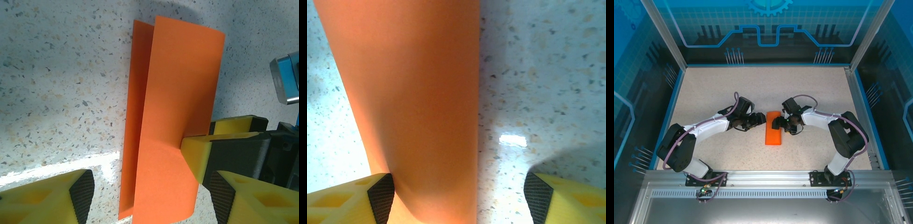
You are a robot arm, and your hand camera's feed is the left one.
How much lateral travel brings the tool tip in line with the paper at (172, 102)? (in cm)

1.8 to the right

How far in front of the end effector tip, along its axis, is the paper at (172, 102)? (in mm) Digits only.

80

